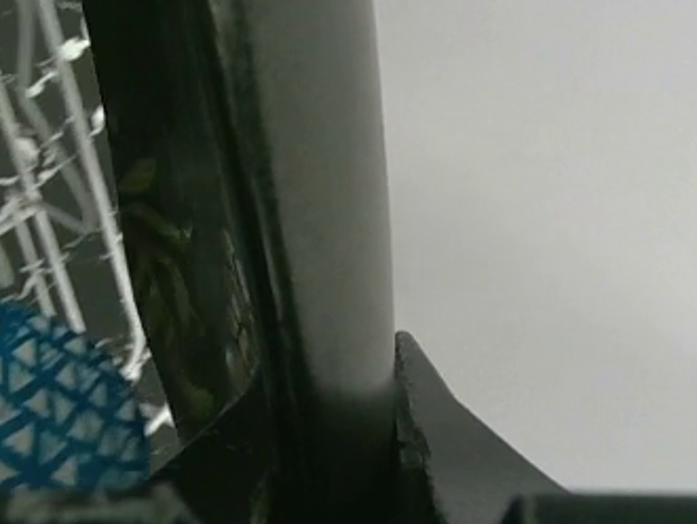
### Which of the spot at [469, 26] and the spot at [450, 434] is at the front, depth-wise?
The spot at [450, 434], it seems.

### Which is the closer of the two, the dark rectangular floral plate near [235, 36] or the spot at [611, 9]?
It's the dark rectangular floral plate near [235, 36].

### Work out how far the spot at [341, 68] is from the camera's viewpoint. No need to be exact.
That's 93 millimetres.

